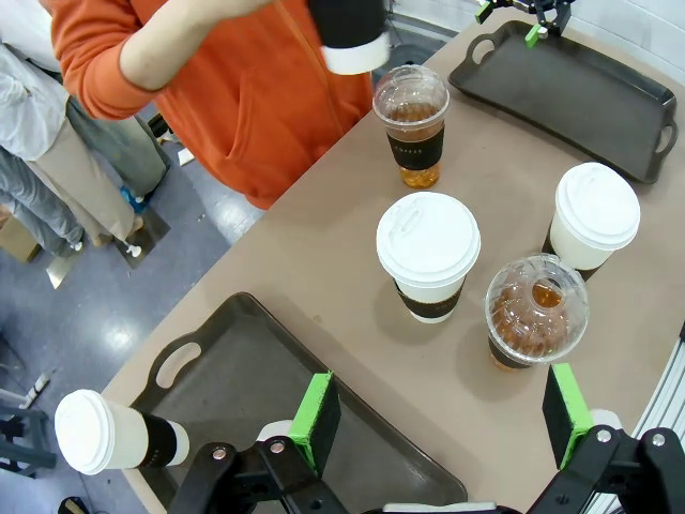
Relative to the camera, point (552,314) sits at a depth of 271 mm.
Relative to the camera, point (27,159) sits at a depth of 1185 mm.
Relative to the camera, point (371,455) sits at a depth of 403 mm.
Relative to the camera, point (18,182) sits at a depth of 1450 mm.
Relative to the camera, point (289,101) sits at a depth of 566 mm.
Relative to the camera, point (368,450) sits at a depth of 406 mm.
